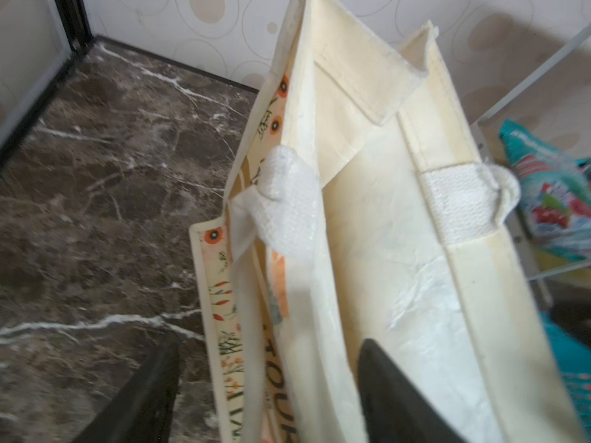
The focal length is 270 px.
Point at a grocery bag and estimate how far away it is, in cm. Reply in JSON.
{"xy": [356, 243], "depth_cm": 15.8}
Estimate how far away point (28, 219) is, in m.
0.306
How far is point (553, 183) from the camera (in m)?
0.290
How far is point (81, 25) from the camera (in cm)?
45.4
